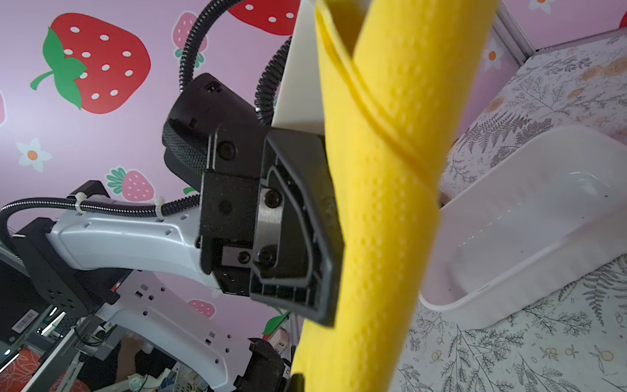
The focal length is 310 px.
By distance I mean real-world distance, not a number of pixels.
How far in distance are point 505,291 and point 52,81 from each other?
829mm

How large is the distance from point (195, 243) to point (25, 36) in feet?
2.11

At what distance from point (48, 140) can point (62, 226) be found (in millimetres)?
474

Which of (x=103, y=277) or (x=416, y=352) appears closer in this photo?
(x=103, y=277)

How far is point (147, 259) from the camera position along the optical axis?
29.8 cm

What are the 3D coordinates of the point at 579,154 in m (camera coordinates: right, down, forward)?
(0.310, -0.045, 0.357)

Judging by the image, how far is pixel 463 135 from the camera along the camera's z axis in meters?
0.68

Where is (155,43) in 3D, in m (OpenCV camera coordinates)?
(-0.307, -0.277, 0.644)

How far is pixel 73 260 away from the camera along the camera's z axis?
33.0 cm

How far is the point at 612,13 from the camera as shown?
1.691ft

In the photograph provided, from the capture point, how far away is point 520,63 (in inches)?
28.13

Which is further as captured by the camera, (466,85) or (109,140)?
(109,140)

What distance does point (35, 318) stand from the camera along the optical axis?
778 mm

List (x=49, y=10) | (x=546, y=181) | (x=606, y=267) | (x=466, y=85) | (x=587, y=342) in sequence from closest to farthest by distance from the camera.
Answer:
1. (x=466, y=85)
2. (x=587, y=342)
3. (x=606, y=267)
4. (x=546, y=181)
5. (x=49, y=10)

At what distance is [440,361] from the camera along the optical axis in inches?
14.48

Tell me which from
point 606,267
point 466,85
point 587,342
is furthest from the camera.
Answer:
point 606,267

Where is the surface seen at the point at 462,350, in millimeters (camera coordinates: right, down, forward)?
(176, 171, 355)

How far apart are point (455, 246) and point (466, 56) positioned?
1.485ft

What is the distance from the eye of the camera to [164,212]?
11.30 inches

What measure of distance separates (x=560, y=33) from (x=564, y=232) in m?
0.47

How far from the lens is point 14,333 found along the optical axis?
0.76 metres

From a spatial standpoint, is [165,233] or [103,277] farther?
[103,277]

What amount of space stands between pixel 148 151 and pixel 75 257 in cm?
40.1
